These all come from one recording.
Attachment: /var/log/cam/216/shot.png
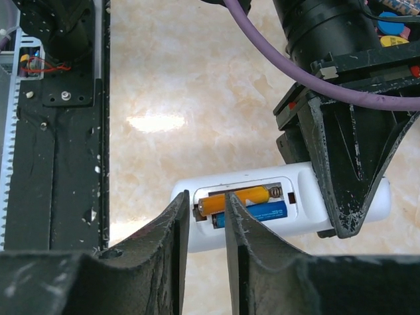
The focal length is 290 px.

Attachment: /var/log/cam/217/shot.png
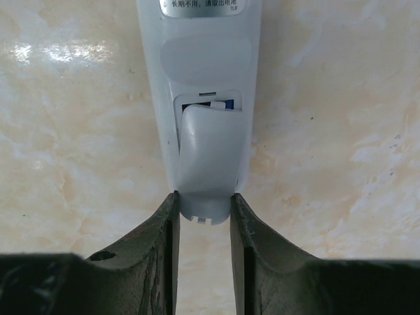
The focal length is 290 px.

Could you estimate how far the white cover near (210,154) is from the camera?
12.5 cm.

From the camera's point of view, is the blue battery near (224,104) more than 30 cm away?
No

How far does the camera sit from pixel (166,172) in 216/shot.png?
Looks like 41.2 cm.

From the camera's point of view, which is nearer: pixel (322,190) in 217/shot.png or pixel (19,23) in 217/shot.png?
It's pixel (19,23) in 217/shot.png.

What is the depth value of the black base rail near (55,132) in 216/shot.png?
That's 40.8 cm.

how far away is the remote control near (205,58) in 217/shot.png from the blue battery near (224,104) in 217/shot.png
About 2.1 cm, straight-line.

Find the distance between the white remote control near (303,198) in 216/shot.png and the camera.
Close to 17.3 cm.

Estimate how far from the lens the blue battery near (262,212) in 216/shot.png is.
Somewhere near 16.8 cm.

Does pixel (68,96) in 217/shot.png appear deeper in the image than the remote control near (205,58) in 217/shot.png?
Yes

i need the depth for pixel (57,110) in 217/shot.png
Somewhere near 13.2 cm.

